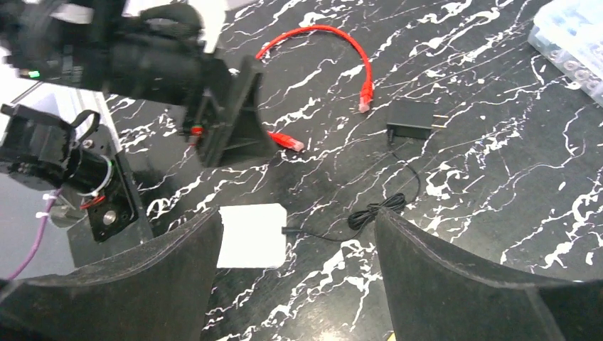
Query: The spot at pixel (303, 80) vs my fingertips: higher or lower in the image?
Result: higher
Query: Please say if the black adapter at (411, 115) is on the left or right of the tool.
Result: right
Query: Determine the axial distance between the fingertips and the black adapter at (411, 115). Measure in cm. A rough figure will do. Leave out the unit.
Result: 19
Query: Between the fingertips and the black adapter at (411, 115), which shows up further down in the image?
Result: the fingertips
